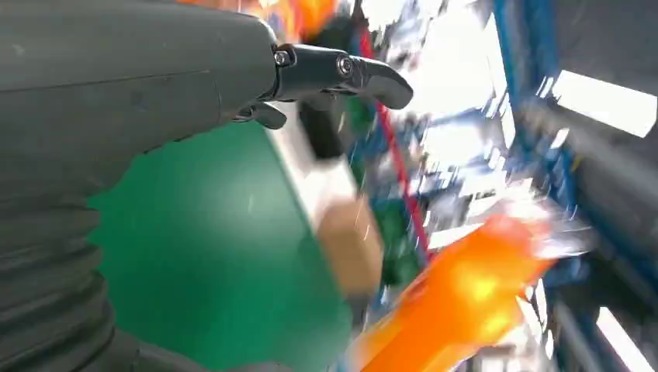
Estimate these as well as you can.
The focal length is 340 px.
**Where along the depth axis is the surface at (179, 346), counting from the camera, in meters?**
about 0.425 m

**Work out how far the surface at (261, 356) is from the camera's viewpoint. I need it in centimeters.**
about 56.4 cm

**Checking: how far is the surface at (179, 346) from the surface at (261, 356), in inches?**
about 7.1 in

